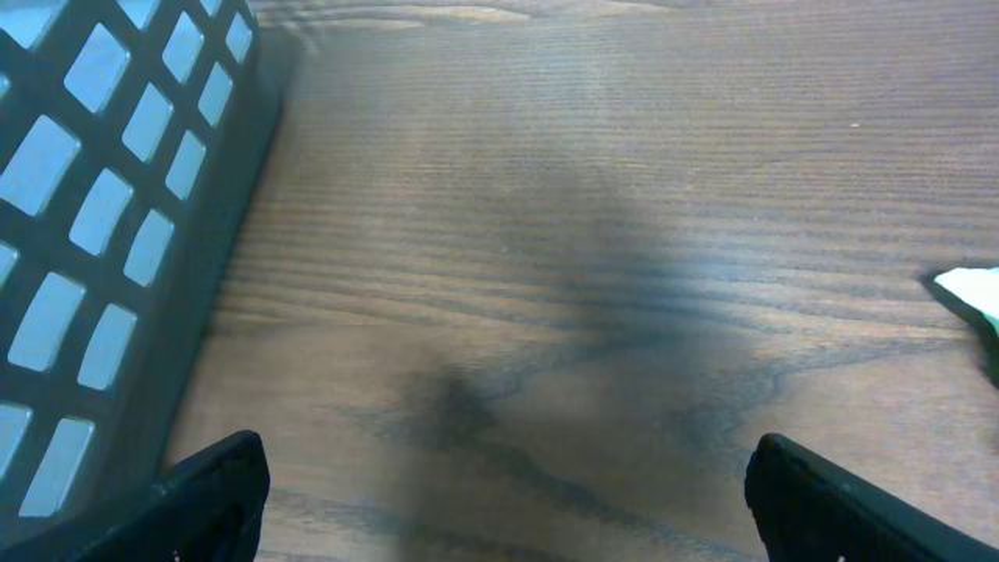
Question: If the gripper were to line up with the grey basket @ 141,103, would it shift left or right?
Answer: left

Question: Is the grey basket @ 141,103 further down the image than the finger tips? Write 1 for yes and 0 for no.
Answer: 0

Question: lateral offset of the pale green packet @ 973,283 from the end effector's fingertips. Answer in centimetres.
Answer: right: 16.5 cm

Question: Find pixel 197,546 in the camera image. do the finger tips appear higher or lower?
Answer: higher

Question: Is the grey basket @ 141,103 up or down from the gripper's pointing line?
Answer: up

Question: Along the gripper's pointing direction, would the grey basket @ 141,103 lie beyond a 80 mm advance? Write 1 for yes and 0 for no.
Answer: 1

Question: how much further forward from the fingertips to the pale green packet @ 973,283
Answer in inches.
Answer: around 3.4 in

